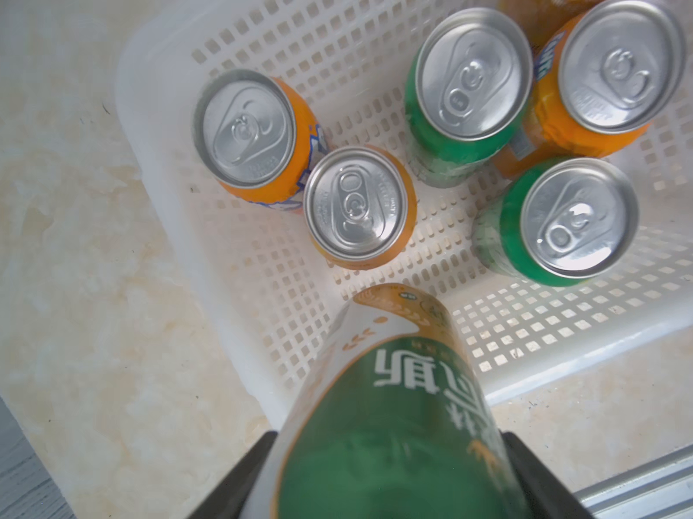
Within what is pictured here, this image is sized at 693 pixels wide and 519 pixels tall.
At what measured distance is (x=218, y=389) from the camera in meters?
0.31

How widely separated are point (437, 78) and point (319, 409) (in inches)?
5.63

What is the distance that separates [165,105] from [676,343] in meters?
0.43

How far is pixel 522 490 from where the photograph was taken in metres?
0.06

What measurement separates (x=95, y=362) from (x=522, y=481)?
1.353 feet

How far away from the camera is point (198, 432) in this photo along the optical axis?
12.66 inches

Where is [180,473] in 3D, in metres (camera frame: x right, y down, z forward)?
(-0.179, 0.219, 0.331)

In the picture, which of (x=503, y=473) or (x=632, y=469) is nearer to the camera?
(x=503, y=473)

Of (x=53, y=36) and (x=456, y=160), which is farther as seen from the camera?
(x=53, y=36)

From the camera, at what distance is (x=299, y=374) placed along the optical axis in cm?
20.7

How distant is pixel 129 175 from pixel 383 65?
0.26 metres

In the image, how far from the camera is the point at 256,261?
214mm

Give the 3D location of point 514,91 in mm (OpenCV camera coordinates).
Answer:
(78, -72, 128)

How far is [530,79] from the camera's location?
126 millimetres

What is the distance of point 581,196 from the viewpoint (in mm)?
128

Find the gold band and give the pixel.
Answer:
(415, 310)

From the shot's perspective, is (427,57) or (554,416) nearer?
(427,57)

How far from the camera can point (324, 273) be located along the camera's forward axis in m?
0.27
